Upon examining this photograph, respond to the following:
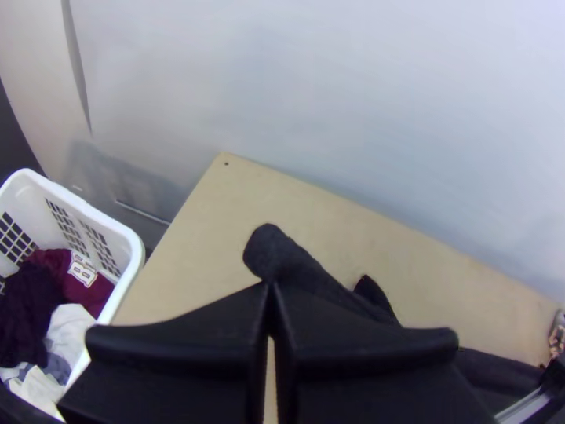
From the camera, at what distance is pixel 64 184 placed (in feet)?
2.897

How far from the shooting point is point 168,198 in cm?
68.3

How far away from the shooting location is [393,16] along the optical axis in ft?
0.821

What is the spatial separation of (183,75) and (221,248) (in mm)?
291

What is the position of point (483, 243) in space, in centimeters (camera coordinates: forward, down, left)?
(48.8, 6.7, -45.8)

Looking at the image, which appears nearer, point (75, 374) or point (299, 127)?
point (75, 374)

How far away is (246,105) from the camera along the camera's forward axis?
41.4 cm

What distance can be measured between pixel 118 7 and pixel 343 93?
1.332 feet

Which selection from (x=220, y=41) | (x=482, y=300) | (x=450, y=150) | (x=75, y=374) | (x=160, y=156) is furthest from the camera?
(x=160, y=156)

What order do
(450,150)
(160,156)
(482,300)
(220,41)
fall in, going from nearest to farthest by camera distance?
(220,41) < (450,150) < (482,300) < (160,156)

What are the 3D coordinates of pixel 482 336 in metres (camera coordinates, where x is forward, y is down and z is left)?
(0.378, 0.237, -0.393)

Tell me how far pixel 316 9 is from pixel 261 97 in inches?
6.54

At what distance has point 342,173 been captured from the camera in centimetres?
47.1

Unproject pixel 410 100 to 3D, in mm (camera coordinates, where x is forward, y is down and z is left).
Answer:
(332, -159, -183)

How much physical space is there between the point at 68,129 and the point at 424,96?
2.887 feet

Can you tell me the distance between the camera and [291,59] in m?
0.335

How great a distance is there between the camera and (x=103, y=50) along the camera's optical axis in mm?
367

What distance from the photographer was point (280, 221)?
436mm

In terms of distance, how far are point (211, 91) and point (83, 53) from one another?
1.073ft

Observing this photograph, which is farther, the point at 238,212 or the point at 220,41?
the point at 238,212

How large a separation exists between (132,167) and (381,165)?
0.596 metres

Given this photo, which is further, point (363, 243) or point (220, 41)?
point (363, 243)

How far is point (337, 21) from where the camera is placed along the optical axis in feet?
0.909
